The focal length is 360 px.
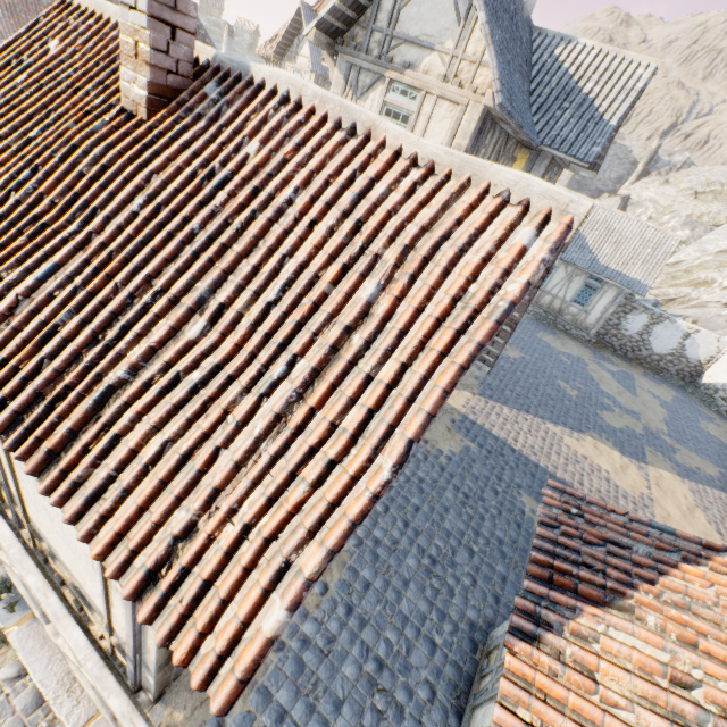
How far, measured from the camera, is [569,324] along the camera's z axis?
69.3 feet

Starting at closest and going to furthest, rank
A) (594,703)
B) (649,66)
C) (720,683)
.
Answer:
(594,703), (720,683), (649,66)

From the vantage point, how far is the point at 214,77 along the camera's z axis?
423cm

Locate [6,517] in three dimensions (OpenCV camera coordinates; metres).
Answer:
(-5.00, 2.16, 5.09)

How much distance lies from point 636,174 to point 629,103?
147 ft

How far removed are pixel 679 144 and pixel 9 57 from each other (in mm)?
90222

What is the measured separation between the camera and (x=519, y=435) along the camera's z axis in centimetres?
1098

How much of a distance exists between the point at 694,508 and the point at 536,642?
39.1ft

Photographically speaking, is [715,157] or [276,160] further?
[715,157]

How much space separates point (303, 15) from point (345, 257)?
27.5m

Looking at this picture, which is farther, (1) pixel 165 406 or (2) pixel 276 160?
(2) pixel 276 160

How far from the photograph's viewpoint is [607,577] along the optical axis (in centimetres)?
355

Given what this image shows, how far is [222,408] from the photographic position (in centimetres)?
278

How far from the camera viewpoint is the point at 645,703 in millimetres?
2668

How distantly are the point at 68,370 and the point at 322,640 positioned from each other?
480cm

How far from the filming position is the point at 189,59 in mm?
4074

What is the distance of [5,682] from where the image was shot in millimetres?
3922

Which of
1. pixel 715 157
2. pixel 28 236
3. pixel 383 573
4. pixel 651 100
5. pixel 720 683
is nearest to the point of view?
pixel 720 683

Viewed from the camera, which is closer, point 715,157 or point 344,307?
point 344,307

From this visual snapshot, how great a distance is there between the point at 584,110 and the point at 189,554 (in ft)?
47.1

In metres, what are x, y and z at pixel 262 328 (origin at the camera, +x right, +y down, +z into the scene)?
(-0.84, -0.29, 3.03)

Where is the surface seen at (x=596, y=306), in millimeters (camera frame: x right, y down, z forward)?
(12944, -3181, 20156)

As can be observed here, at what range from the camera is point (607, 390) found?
53.0ft
